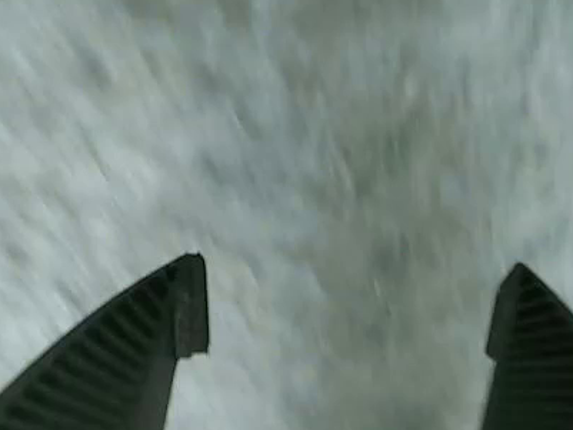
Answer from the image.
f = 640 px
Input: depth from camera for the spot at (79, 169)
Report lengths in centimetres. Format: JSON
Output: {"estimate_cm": 17.8}
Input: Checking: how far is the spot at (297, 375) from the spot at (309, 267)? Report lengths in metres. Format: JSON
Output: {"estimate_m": 0.045}
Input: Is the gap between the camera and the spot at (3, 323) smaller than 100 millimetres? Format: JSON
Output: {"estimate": false}
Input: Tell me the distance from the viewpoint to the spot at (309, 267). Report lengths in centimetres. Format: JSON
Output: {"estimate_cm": 20.2}
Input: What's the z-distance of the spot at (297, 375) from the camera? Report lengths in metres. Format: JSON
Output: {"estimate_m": 0.226}
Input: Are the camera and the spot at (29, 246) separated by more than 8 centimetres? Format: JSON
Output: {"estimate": true}
